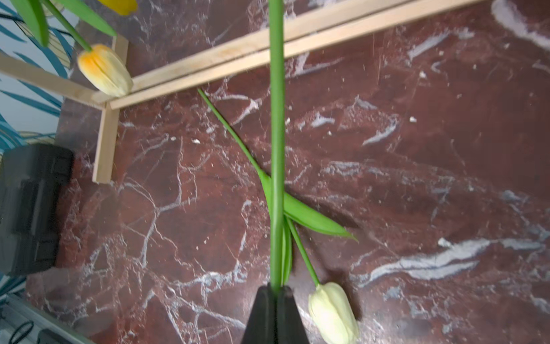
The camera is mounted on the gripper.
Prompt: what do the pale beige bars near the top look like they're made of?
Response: they look like they're made of light wood.

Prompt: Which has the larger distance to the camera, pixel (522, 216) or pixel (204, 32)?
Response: Pixel (204, 32) is farther.

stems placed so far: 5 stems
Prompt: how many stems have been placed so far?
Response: 5 stems

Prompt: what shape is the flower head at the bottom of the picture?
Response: it's a closed, egg-like oval.

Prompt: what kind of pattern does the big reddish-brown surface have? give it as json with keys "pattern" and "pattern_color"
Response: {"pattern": "marble-like veins", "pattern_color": "white"}

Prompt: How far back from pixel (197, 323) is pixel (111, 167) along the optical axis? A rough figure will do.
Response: Something like 0.13 meters.

